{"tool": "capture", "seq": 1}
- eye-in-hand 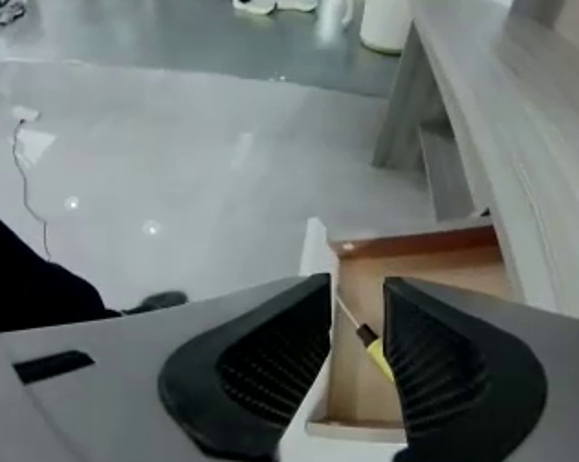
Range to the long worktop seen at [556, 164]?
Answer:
16.7 cm
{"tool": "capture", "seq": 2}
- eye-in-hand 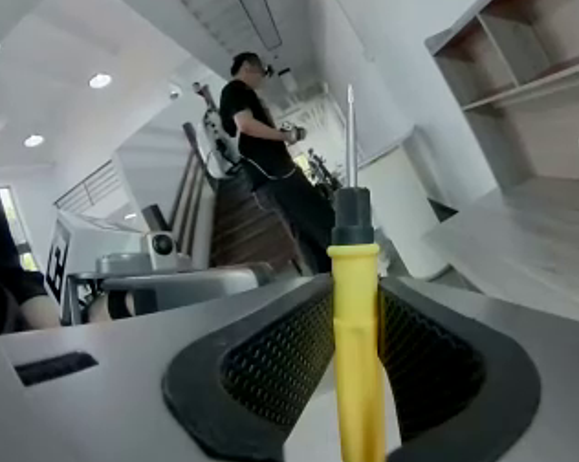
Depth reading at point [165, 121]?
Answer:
388.3 cm
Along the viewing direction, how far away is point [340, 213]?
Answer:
11.4 cm
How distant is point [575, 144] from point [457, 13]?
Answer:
55.0 cm
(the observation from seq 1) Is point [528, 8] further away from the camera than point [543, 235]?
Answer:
Yes
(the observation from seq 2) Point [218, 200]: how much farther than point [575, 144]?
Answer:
370.6 cm
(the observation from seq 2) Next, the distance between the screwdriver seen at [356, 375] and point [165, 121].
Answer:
451.4 cm
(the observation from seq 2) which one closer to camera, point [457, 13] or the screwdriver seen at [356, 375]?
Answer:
The screwdriver seen at [356, 375]
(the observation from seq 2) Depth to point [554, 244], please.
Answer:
43.4 cm
